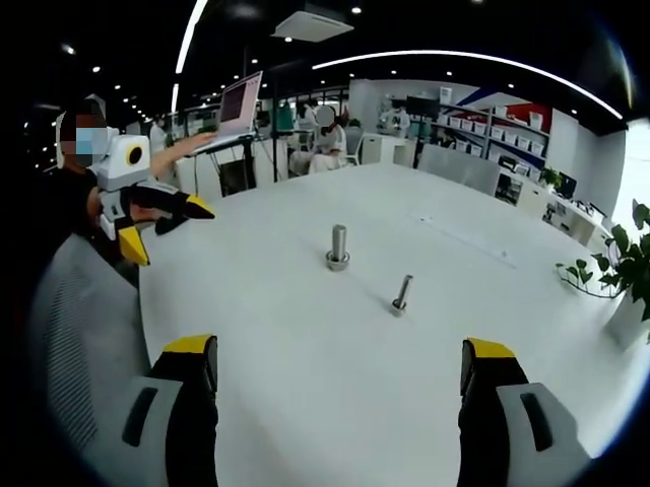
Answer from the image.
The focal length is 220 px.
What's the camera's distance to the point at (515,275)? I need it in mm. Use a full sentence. The point at (515,275) has a depth from the camera of 310 mm.
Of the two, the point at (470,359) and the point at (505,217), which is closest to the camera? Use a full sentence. Measured from the camera, the closer of the point at (470,359) and the point at (505,217) is the point at (470,359).
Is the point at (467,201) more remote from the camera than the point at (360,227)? yes
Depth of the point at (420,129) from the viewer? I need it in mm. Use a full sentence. From where the picture was taken, the point at (420,129) is about 2715 mm away.
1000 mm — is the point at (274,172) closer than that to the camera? no
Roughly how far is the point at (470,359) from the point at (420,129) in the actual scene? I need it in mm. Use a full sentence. The direct distance between the point at (470,359) and the point at (420,129) works out to 3458 mm.
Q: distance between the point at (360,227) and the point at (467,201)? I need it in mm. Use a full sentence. From the point at (360,227) to the point at (467,201) it is 495 mm.
